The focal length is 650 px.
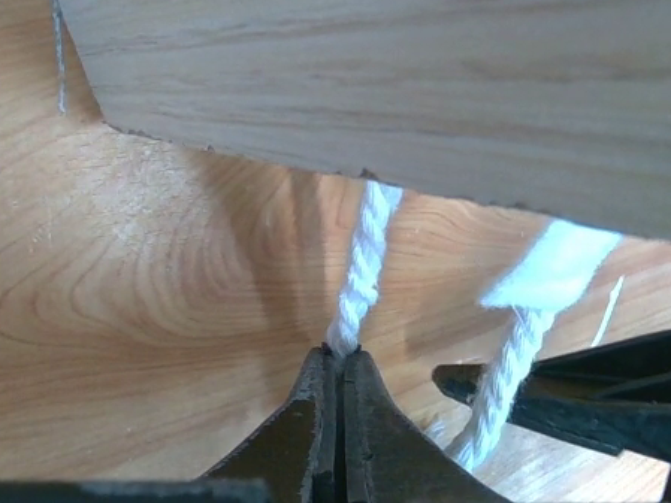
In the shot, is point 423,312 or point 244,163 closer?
point 244,163

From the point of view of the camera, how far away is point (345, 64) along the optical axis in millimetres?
62

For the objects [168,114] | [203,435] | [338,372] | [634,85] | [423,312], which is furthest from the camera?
[423,312]

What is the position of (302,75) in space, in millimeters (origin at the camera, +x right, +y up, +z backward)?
(-3, 18, -67)

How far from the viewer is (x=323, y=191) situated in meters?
0.15

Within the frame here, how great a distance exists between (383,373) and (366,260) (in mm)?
55

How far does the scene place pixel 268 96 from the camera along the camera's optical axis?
0.241 ft

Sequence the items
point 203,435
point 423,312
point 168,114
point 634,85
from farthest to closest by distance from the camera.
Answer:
point 423,312 → point 203,435 → point 168,114 → point 634,85

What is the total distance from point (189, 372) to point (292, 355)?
1.04 inches

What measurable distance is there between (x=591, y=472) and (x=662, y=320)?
0.07m

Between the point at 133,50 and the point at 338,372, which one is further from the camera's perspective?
the point at 338,372

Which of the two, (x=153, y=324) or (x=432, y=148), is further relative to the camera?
(x=153, y=324)

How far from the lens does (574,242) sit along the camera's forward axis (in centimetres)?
9.8

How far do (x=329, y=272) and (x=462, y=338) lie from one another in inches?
2.15

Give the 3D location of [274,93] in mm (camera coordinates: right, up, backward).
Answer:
(-7, 17, -72)

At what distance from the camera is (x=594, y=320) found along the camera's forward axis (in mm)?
226

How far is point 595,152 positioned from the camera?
0.05 m

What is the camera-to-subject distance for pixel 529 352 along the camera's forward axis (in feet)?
0.38

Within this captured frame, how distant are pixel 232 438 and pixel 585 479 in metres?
0.16

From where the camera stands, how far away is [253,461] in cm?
8.2

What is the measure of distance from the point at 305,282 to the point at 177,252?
1.29 inches

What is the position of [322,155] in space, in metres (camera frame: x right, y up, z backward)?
(-0.001, 0.010, -0.071)

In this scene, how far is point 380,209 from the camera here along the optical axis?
0.425ft
